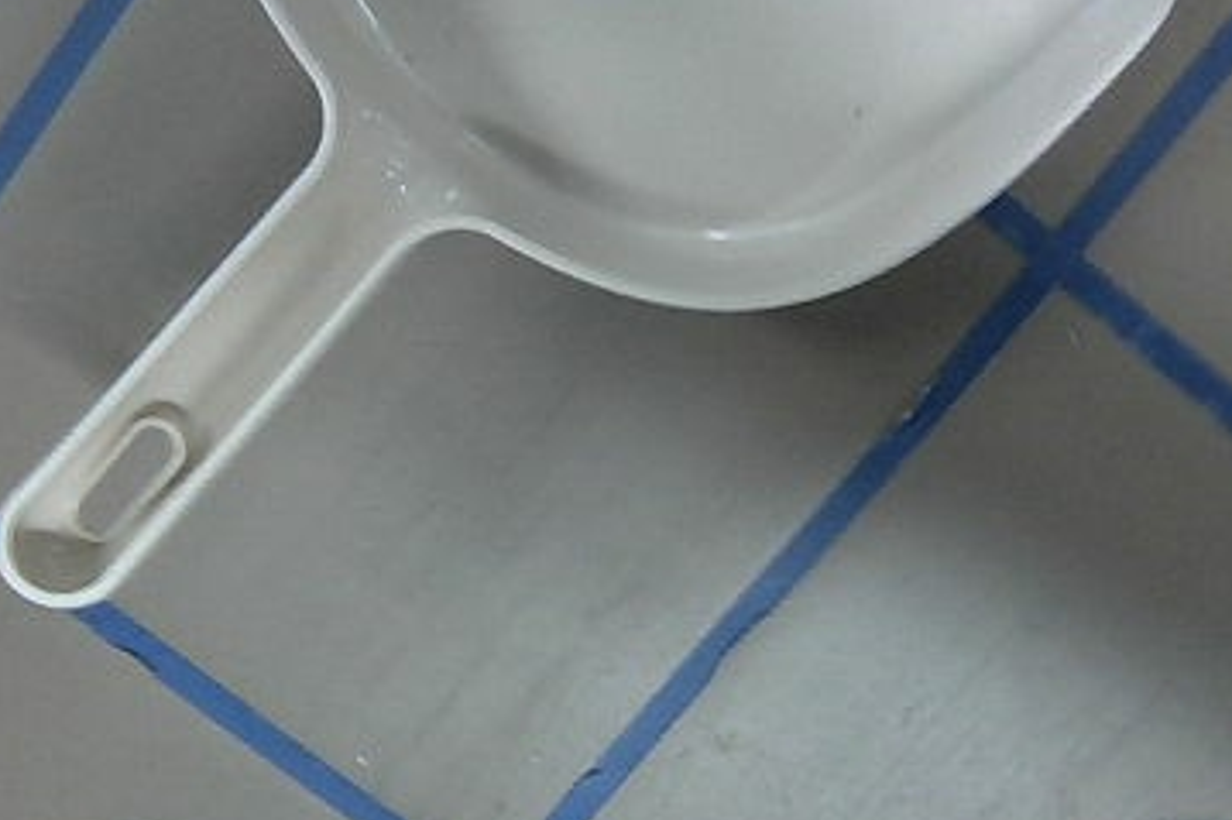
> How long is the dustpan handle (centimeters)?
13.5 centimetres.
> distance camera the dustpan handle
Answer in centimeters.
36.9 centimetres.
